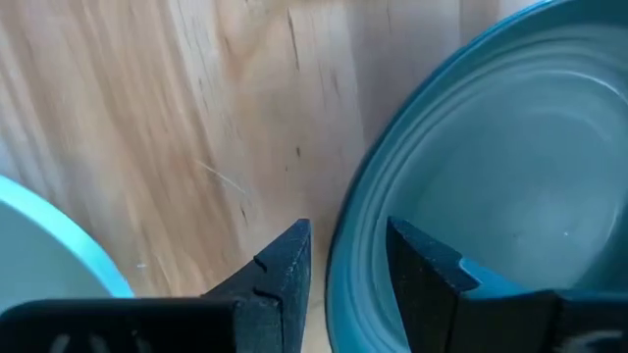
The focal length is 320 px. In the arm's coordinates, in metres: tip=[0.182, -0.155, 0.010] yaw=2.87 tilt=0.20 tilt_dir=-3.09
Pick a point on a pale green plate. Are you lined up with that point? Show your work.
Pale green plate: at (49, 244)
Spot straight below the gripper: (333, 202)
Error right in the picture ≈ -0.101 m
Error up in the picture ≈ -0.003 m
Picture right, in the arm's axes = (cos(yaw), sin(yaw)) = (cos(2.87), sin(2.87)) = (-0.963, 0.268)
Picture up, in the arm's axes = (-sin(yaw), cos(yaw)) = (-0.268, -0.963)
Move = error right × picture right + error up × picture up = -0.101 × (-0.963, 0.268) + (-0.003) × (-0.268, -0.963) = (0.098, -0.024) m
Target = tip + move = (0.182, -0.155) + (0.098, -0.024) = (0.280, -0.179) m
Distance to move = √(0.098² + (-0.024)²) = 0.101 m
Lined up (within 0.02 m)? 0.101 ≥ 0.02, so no
